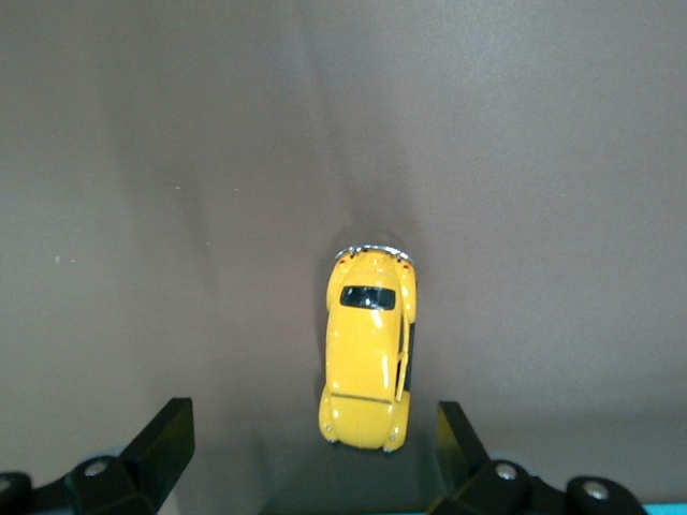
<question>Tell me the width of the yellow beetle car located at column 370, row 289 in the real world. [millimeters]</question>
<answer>42 mm.</answer>
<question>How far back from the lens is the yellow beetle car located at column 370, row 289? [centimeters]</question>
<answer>20.0 cm.</answer>
